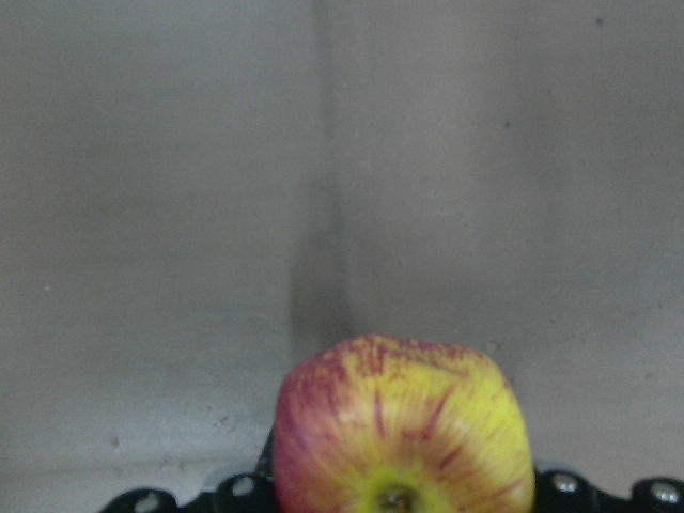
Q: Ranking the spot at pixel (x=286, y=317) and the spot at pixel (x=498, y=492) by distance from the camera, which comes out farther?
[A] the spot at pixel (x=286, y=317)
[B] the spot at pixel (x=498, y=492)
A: A
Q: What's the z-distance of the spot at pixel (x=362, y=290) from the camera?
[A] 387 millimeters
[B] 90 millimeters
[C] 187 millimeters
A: C
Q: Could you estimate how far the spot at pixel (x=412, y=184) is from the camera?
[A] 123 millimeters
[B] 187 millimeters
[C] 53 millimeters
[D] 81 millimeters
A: B
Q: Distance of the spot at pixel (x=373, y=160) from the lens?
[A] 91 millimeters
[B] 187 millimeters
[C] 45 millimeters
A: B
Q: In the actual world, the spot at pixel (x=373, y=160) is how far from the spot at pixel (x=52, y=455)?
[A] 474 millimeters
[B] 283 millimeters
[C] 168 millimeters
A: C
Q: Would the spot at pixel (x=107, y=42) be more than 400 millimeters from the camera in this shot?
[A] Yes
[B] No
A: B
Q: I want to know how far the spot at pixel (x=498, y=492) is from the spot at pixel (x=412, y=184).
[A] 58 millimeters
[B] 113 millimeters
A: B
